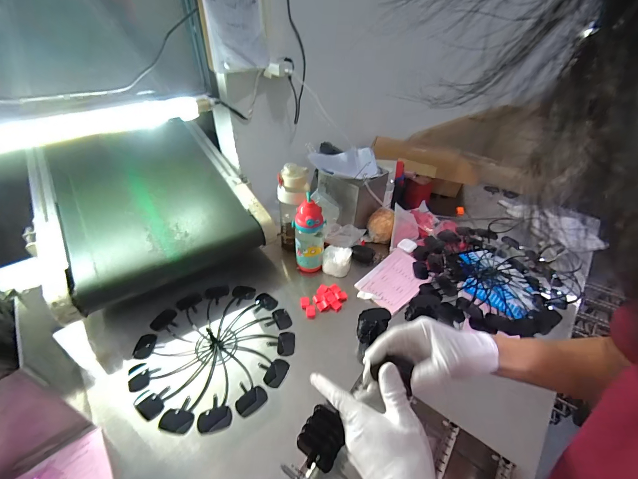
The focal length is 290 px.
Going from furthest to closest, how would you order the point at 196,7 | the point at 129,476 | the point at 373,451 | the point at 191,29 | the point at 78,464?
the point at 191,29
the point at 196,7
the point at 129,476
the point at 78,464
the point at 373,451

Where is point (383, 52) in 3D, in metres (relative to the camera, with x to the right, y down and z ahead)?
(0.165, -0.483, 0.747)

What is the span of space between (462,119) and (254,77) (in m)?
1.38

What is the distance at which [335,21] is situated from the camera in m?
0.59

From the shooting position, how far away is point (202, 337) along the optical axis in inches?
25.05

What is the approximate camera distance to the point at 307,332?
650 millimetres

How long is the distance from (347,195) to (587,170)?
1.01 metres

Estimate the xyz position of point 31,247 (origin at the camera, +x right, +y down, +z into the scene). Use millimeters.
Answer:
(-632, 18, 633)

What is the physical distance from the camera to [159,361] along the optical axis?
0.60m

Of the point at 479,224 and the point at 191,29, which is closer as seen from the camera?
the point at 191,29

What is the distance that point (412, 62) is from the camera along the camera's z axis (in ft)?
2.74

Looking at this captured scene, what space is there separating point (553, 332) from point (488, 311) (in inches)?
5.55

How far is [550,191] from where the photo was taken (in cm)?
112.8

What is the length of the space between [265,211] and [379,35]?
50.0cm

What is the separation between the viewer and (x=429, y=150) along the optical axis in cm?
117.7

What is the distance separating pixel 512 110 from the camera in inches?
74.72

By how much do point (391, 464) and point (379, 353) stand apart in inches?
4.23

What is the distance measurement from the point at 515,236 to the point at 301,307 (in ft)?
2.44

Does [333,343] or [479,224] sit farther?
[479,224]

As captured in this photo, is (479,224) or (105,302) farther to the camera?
(479,224)

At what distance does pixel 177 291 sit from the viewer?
2.459ft

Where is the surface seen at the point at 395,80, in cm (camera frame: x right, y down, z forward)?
(24.1, -50.2, 91.3)

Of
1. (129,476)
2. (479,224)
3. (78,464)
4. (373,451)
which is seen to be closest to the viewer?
(373,451)
